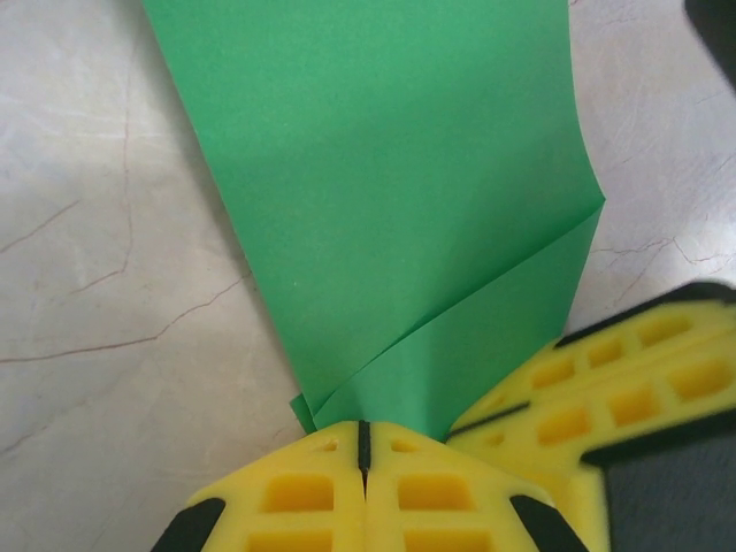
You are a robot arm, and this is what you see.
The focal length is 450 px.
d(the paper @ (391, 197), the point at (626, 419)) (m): 0.059
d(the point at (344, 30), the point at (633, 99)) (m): 0.100
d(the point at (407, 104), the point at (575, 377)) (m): 0.067
